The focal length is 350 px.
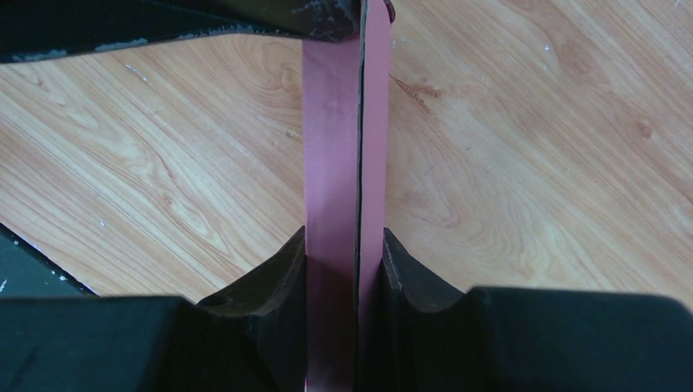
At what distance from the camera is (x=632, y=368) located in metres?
0.029

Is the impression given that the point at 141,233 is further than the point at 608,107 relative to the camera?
Yes

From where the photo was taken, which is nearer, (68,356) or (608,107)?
(68,356)

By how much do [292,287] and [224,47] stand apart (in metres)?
0.138

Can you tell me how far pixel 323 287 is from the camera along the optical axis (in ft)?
0.354

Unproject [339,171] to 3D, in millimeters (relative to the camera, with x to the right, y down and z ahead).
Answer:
(-1, -6, 101)

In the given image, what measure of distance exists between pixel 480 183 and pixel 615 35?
92mm

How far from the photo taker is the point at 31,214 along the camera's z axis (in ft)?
0.637

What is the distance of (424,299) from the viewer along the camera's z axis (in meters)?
0.074

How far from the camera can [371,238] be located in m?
0.107

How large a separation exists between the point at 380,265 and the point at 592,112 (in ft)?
0.473

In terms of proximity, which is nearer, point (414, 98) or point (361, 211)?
point (361, 211)

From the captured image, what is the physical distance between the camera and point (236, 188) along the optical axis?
0.610ft

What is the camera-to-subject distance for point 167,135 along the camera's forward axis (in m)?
0.183

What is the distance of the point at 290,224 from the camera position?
0.188m

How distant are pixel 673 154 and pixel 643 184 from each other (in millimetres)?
19

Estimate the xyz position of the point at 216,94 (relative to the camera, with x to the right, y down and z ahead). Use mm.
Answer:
(-64, -51, 177)
